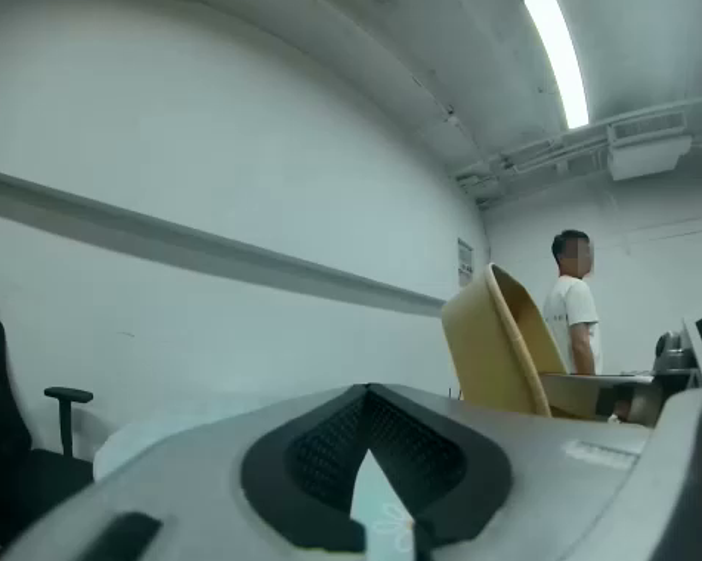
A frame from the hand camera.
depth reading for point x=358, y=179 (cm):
155.2
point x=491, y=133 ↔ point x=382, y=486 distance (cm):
324.3
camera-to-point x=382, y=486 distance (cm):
87.2
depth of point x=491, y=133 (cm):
198.2
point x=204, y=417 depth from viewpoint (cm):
72.3
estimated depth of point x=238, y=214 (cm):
101.7
